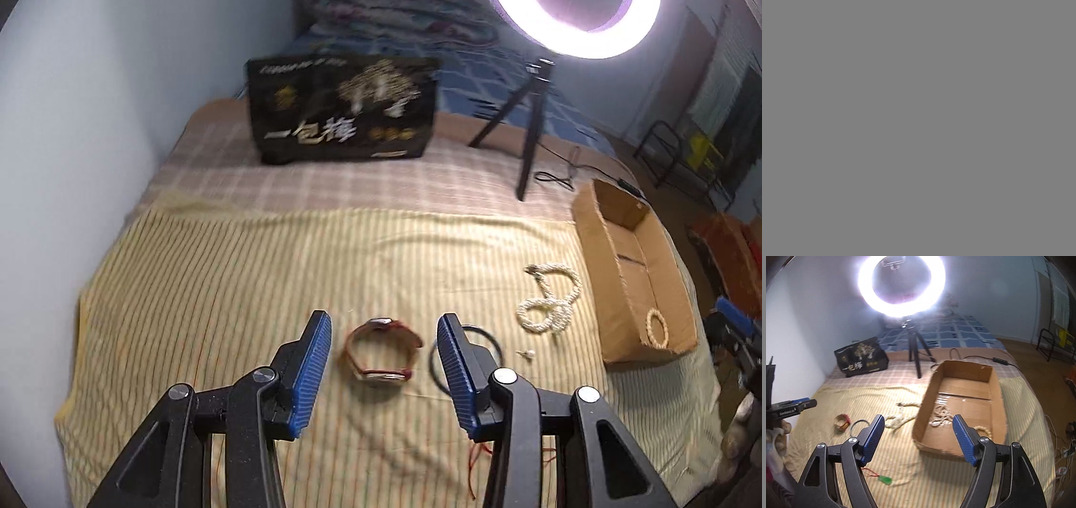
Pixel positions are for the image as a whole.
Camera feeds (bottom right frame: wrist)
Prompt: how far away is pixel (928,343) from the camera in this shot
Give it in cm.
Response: 66.2 centimeters from the camera.

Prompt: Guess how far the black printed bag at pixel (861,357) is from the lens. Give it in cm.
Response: The camera is 45.0 centimeters from the black printed bag at pixel (861,357).

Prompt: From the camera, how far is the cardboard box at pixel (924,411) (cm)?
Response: The cardboard box at pixel (924,411) sits about 25.7 centimeters away.

